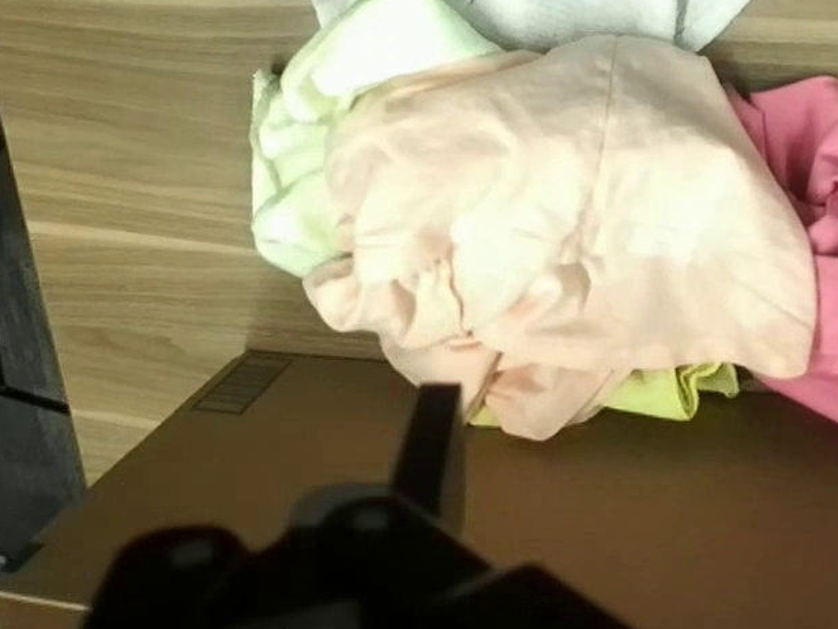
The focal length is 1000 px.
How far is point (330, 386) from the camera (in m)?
0.69
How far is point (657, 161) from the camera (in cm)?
51.4
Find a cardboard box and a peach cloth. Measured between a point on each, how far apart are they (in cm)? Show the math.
Cardboard box: at (725, 524), depth ≈ 52.3 cm
Peach cloth: at (574, 240), depth ≈ 53.6 cm
Offset in the image plane ≈ 16.9 cm
Depth offset = 53.6 - 52.3 = 1.3 cm
Total distance = √(offset in the image plane² + depth offset²) = √(16.9² + 1.3²) = 16.9 cm
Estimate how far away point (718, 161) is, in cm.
51.5
